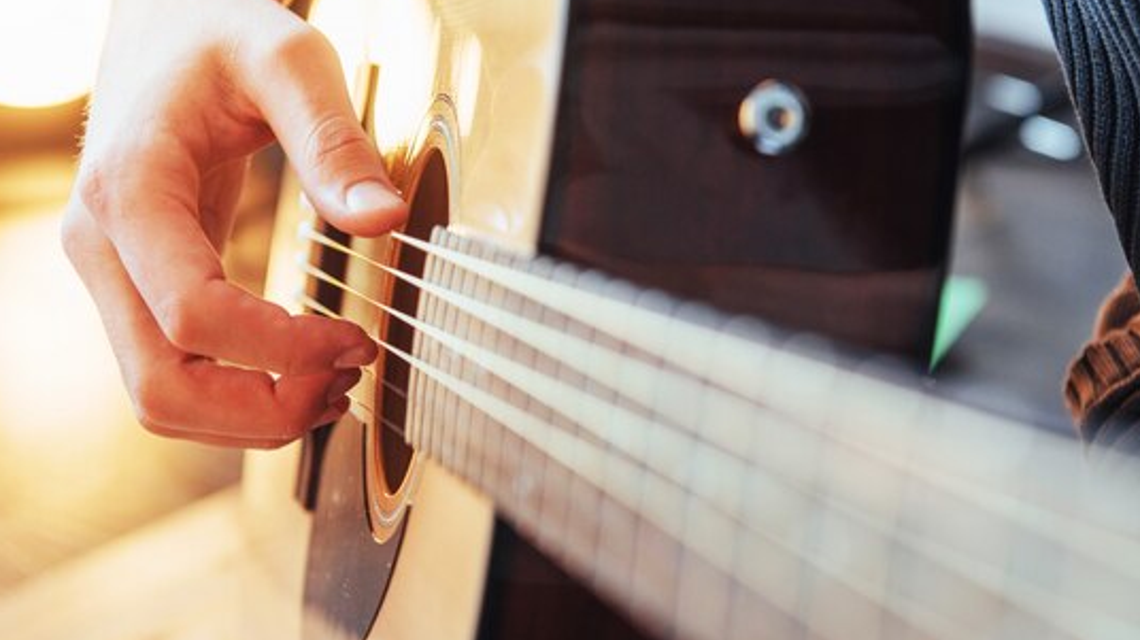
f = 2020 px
Input: Work out how far the guitar sound hole is from the camera's viewpoint. Answer in metres. No need to be exact.
Output: 0.52 meters
Input: How far is the guitar sound hole seen at <400, 341> from the surface at <541, 200> (metres)? No need to be exact.
Output: 0.07 meters
Input: Not the pixel distance, the real one: how far is the surface at <245, 313> from the surface at <196, 77> (metres)? No need to be exact.
Output: 0.08 meters
Input: Tell me the distance between the camera and the surface at <743, 271>. Answer in metres. No need to be exact.
Output: 0.49 meters
